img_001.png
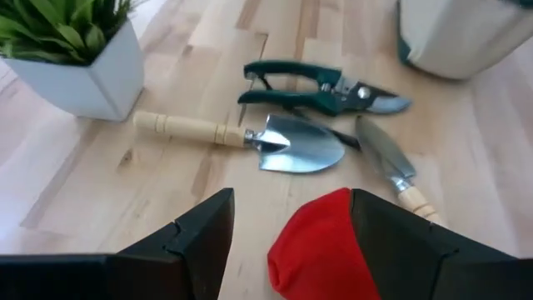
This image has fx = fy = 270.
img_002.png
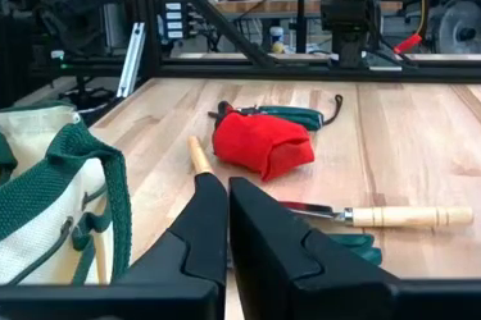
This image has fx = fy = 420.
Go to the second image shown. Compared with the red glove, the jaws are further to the left in the image.
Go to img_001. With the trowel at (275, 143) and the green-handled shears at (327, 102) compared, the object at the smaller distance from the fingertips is the trowel.
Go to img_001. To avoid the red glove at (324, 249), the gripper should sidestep left.
